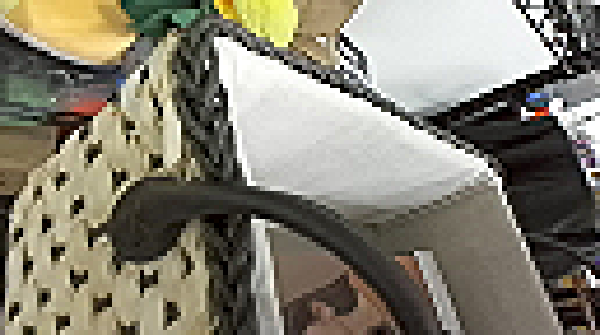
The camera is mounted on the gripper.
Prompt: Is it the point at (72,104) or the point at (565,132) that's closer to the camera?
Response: the point at (72,104)

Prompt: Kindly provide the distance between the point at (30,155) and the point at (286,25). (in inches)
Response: 18 inches

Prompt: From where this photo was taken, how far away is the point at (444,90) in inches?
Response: 60 inches

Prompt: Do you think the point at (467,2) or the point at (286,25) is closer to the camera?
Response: the point at (286,25)

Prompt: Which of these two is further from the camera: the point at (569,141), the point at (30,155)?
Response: the point at (569,141)

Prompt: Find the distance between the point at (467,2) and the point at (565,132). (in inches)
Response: 23 inches

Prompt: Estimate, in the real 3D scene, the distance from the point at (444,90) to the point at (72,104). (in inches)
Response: 53 inches

